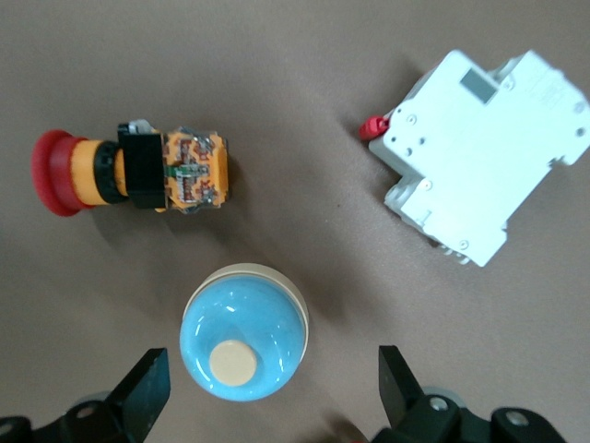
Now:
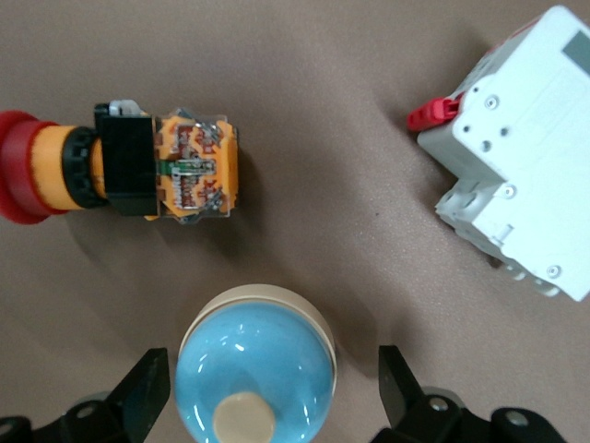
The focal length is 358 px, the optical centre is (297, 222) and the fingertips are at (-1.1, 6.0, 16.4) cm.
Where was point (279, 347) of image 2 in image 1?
[261, 308]
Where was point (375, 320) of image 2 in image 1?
[340, 290]
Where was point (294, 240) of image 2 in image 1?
[273, 227]
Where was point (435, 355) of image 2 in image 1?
[389, 319]
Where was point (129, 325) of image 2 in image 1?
[143, 297]
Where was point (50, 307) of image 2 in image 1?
[80, 284]
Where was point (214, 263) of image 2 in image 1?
[210, 246]
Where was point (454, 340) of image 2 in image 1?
[404, 306]
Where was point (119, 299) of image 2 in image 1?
[134, 276]
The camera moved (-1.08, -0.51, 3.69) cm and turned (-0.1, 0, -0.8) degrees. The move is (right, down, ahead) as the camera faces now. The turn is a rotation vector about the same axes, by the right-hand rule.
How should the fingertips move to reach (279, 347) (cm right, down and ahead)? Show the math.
Match in image 1: (261, 308)
Lens distortion: small
With the camera's turn undone = (261, 308) rotated by (0.1, 0, 0.8) degrees = (260, 307)
Parallax in y = 307 − 347 = -40 px
Pixels from centre = 307 − 222 = 85 px
Depth = (focal length × move down − pixels from centre × move ahead) ÷ parallax = (358 × (-0.51) − 85 × 3.69) ÷ (-40) = (-182.58 − 313.65) ÷ (-40) = -496.23 ÷ (-40) = 12.4 cm
Right of the camera = (x − centre x) × depth ÷ focal length = (279 − 297) × 12.4 ÷ 358 = -0.6 cm
Down from the camera = (y − centre y) × depth ÷ focal length = (347 − 222) × 12.4 ÷ 358 = 4.3 cm
Offset = (right, down, depth) − fingertips = (-0.6, 4.3, 12.4) − (-1.1, 6.0, 16.4) = (0.5, -1.7, -4.0) cm
Between the fingers? no
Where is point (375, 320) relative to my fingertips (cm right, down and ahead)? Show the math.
Match in image 1: (340, 290)
Lens distortion: small
With the camera's turn undone = (340, 290) rotated by (0.1, 0, 0.8) degrees = (339, 290)
Parallax in x = 339 − 375 = -36 px
Pixels from centre = 339 − 297 = 42 px
Depth = (focal length × move right − pixels from centre × move ahead) ÷ parallax = (358 × (-1.08) − 42 × 3.69) ÷ (-36) = (-386.64 − 154.98) ÷ (-36) = -541.62 ÷ (-36) = 15.0 cm
Right of the camera = (x − centre x) × depth ÷ focal length = (375 − 297) × 15.0 ÷ 358 = 3.3 cm
Down from the camera = (y − centre y) × depth ÷ focal length = (320 − 222) × 15.0 ÷ 358 = 4.1 cm
Offset = (right, down, depth) − fingertips = (3.3, 4.1, 15.0) − (-1.1, 6.0, 16.4) = (4.4, -1.9, -1.4) cm
Between the fingers? no
